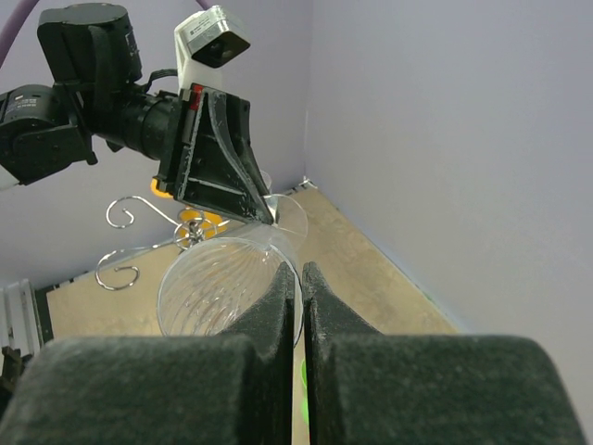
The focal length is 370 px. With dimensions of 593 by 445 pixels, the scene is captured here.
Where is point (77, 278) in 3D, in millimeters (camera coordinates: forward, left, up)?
(824, 516, -117)

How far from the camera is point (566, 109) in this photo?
1.503 ft

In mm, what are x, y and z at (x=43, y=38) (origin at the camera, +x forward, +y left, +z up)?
(280, 202, 147)

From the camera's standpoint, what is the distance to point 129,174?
783 millimetres

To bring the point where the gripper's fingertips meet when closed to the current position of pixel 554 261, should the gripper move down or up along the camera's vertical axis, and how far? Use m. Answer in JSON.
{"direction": "down", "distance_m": 0.036}

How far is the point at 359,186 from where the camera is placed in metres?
0.888

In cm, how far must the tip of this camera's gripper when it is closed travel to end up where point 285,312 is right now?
5.6

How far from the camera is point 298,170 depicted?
42.43 inches

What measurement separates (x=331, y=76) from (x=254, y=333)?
2.712 ft

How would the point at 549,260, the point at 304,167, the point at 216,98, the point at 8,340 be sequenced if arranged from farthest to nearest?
the point at 304,167, the point at 8,340, the point at 549,260, the point at 216,98

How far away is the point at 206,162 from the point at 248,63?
0.553 metres

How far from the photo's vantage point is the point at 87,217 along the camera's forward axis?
2.592 ft

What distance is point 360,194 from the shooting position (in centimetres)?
89.7

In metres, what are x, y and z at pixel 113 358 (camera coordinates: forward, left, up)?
(0.034, 0.018, -0.012)

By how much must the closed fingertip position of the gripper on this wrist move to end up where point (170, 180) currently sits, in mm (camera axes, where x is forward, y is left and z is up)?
(163, 112, 56)

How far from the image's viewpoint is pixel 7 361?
0.543 metres

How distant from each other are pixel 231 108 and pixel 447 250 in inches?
21.72

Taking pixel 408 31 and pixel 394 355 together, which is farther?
pixel 408 31

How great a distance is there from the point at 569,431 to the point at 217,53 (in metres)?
0.332

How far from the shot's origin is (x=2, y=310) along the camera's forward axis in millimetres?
749

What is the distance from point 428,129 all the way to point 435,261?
27.6 centimetres

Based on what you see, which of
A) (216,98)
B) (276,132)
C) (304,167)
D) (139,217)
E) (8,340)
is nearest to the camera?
(216,98)

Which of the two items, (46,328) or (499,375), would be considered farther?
(46,328)

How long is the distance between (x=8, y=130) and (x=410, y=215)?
2.216 feet

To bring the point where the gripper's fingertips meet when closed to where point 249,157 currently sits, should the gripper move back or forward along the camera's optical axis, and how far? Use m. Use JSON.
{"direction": "forward", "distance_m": 0.187}

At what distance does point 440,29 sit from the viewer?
55.9 cm

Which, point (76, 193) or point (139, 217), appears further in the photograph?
point (139, 217)
